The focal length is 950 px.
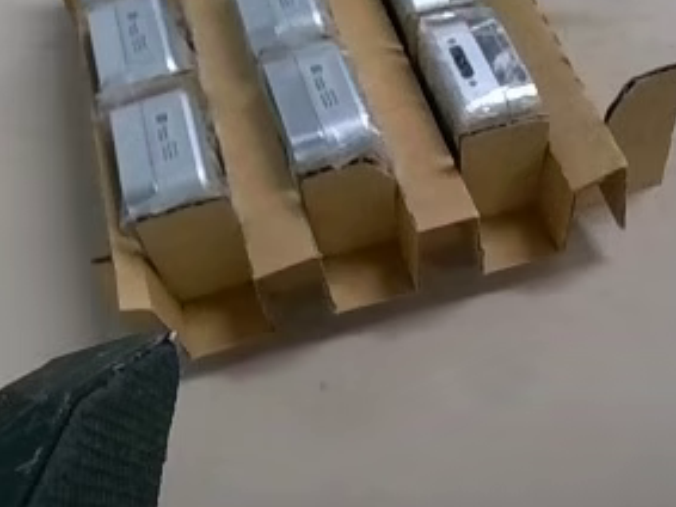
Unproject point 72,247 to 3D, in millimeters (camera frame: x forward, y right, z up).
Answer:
(289, -80, 1)

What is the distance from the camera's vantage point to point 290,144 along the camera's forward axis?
25.3cm

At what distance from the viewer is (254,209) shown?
26.0 centimetres

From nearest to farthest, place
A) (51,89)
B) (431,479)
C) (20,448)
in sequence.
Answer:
(20,448)
(431,479)
(51,89)

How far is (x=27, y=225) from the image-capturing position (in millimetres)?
296

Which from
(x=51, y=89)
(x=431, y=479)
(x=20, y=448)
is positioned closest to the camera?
(x=20, y=448)

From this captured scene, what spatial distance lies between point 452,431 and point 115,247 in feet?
0.336

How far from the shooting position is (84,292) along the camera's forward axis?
0.279 m

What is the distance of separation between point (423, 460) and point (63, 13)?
8.76 inches

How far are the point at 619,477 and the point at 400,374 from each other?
64mm

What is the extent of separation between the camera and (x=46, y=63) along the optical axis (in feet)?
1.121

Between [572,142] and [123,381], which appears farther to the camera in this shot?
[572,142]

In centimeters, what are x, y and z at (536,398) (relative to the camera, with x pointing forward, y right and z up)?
(24.6, 5.3, -3.9)

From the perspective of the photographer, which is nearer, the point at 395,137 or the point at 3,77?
the point at 395,137

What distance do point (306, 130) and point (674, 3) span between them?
16.0cm

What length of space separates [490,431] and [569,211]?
6.4cm

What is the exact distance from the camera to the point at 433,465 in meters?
0.237

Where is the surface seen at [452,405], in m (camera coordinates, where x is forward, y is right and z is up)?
(0.247, 0.030, -0.040)

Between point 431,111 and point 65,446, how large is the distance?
8.42 inches

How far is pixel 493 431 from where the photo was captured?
0.241 m

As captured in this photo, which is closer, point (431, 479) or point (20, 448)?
point (20, 448)

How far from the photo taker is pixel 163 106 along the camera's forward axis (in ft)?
0.880

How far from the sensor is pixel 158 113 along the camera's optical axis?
0.267 m
